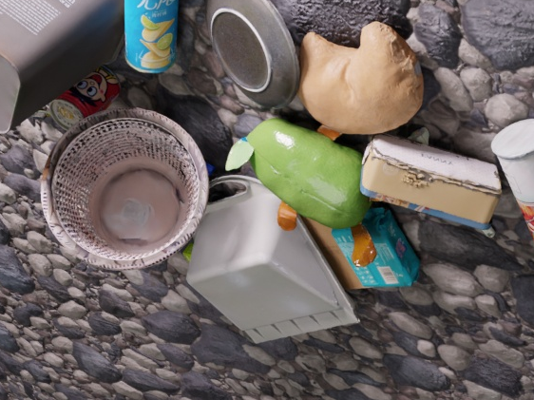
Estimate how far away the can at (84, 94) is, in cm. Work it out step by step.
Edges: (53, 121), (117, 78)
Physical span ≈ 11.3 cm
Span in the image = √((117 − 53)² + (121 − 78)²) = 77 px
Focal length ≈ 870 px
Depth = focal length × physical span ÷ span in the image = 870 × 11.3 ÷ 77 = 127.7 cm
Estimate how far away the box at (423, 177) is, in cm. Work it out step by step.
Edges: (362, 161), (498, 201)
Physical span ≈ 17.5 cm
Span in the image = √((498 − 362)² + (201 − 161)²) = 142 px
Depth = focal length × physical span ÷ span in the image = 870 × 17.5 ÷ 142 = 107.2 cm
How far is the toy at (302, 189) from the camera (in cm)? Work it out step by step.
Edges: (252, 130), (376, 254)
Physical span ≈ 23.9 cm
Span in the image = √((376 − 252)² + (254 − 130)²) = 175 px
Depth = focal length × physical span ÷ span in the image = 870 × 23.9 ÷ 175 = 118.8 cm
